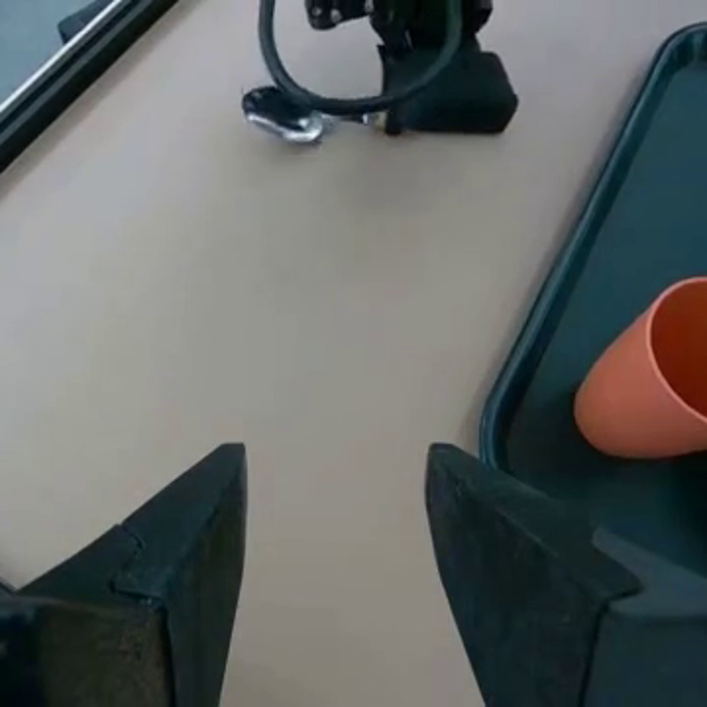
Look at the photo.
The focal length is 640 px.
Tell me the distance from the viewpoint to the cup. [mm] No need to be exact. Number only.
338
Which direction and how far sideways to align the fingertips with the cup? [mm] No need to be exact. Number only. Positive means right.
214
